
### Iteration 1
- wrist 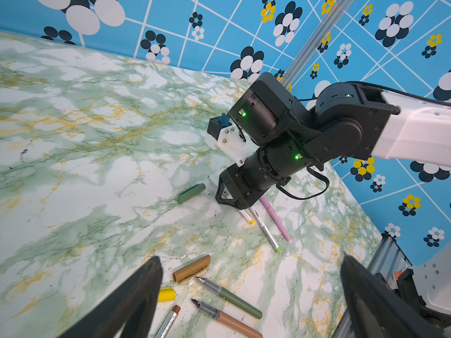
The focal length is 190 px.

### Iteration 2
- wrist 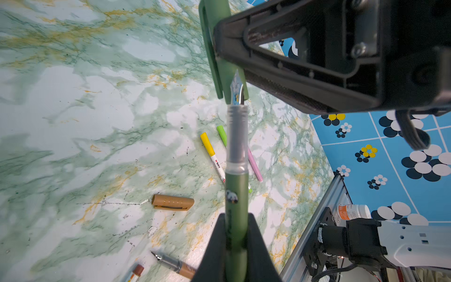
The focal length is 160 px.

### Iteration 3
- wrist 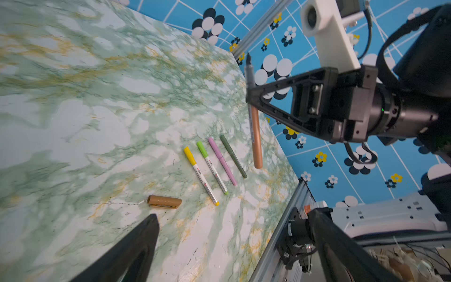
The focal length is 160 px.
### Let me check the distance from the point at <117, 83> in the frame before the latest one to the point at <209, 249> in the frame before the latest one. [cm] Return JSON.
{"answer_cm": 25.4}

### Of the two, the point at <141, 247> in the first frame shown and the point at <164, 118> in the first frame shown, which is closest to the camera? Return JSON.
{"answer": "point at <141, 247> in the first frame shown"}

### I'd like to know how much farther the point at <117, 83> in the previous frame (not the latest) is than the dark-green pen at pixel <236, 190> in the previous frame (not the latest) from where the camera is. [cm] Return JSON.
{"answer_cm": 15.6}

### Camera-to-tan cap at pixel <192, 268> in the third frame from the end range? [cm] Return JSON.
{"answer_cm": 29.9}

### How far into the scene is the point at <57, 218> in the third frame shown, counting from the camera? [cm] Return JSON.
{"answer_cm": 19.0}

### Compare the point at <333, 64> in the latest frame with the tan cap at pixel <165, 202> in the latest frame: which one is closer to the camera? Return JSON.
{"answer": "point at <333, 64> in the latest frame"}

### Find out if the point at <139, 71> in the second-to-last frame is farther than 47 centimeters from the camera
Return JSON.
{"answer": false}

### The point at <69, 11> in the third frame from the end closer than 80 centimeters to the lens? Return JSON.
{"answer": true}

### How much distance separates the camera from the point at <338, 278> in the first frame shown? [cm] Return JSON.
{"answer_cm": 42.0}

